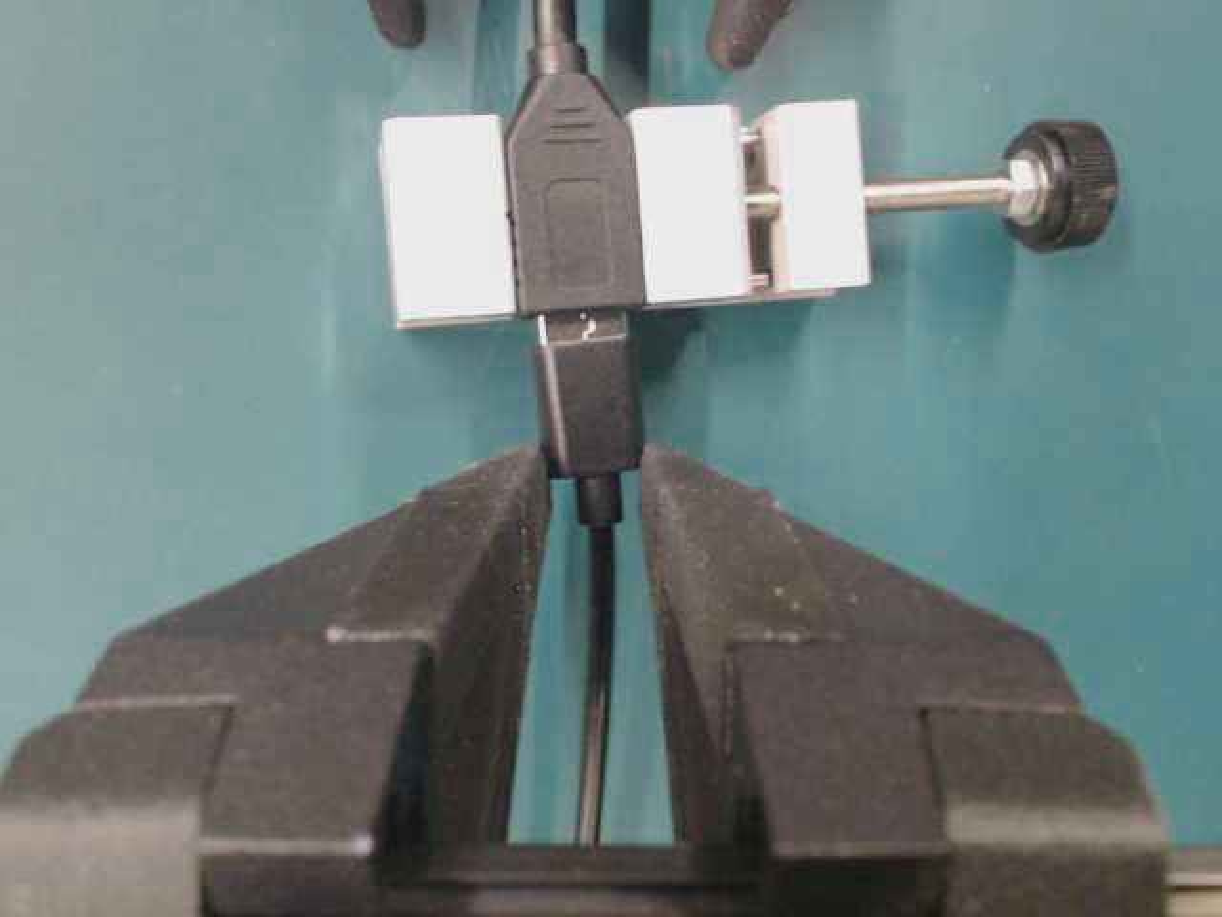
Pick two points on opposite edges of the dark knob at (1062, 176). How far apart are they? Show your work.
Real size ≈ 1.6 cm
Endpoints: (1062, 123), (1062, 249)
Apparent size = 249 − 123 = 126 px
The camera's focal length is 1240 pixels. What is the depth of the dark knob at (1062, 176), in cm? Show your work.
Depth = focal length × real size / apparent size = 1240 × 1.6 / 126 = 15.7 cm
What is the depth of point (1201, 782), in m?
0.19
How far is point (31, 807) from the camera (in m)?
0.07
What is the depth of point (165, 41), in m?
0.16
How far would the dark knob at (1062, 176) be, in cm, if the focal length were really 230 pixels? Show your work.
Depth = focal length × real size / apparent size = 230 × 1.6 / 126 = 2.9 cm
